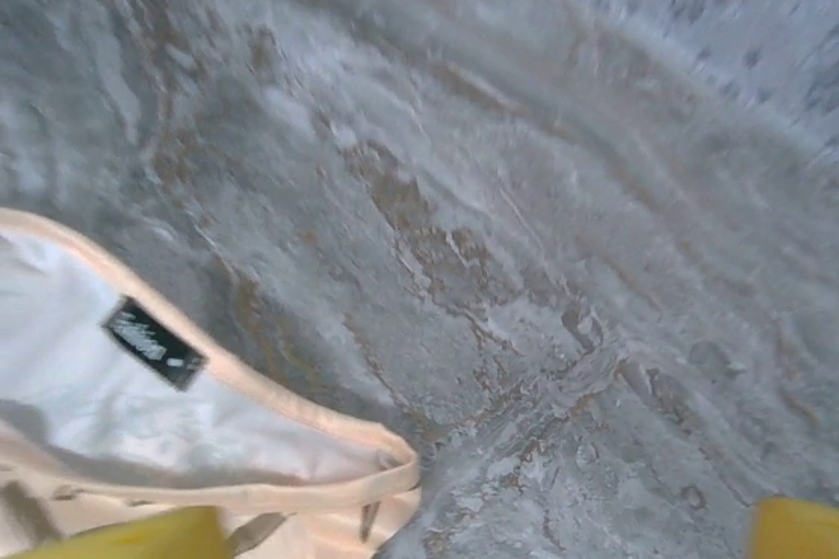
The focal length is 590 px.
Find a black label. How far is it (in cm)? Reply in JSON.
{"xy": [135, 330], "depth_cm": 22.3}
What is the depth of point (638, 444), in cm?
30.5
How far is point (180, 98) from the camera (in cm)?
30.3
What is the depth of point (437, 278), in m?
0.307
